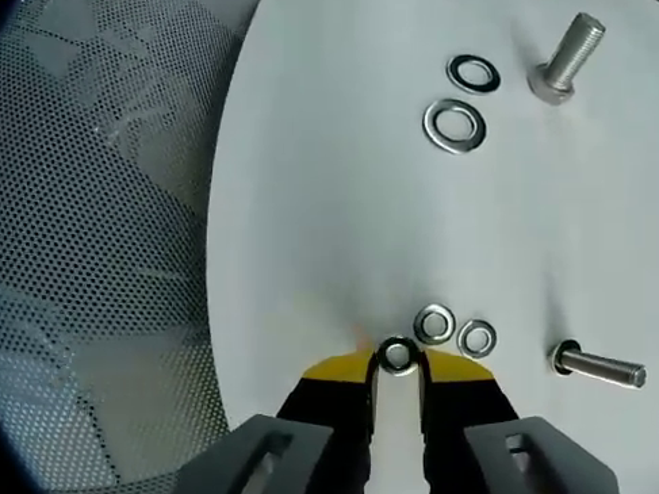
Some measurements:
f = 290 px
real distance the small steel washer at 398,356 to the point at 413,280	1.5 inches.
dist the thin threaded stud at 600,368 to the thick stud at 570,58	6.6 inches.
the white table at 336,211 vs the thin threaded stud at 600,368 closest	The thin threaded stud.
